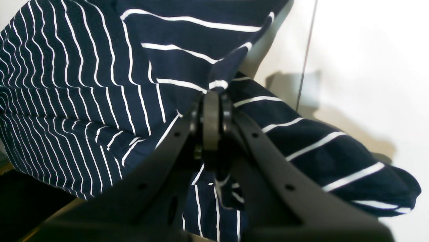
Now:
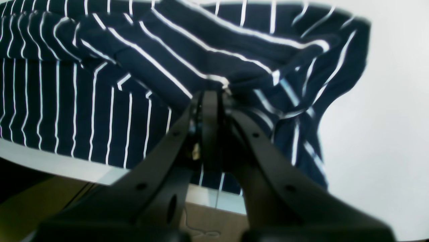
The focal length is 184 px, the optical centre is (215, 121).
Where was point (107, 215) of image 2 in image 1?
on the gripper
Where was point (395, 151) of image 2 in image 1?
out of view
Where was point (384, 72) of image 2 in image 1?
out of view
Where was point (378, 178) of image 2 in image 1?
out of view
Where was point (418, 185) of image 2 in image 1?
out of view
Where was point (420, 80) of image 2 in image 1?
out of view
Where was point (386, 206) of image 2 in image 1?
out of view
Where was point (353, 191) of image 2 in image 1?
out of view
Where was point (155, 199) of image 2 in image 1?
on the gripper
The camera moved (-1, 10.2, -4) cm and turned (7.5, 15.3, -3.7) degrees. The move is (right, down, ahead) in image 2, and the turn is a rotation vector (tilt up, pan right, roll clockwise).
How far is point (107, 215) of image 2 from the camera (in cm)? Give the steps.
In image 1: it moves with the camera, so can't triangulate
Depth by eye ≈ 4.7 cm
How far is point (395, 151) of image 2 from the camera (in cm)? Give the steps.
In image 1: out of view, so can't triangulate
Depth by eye ≈ 21.1 cm
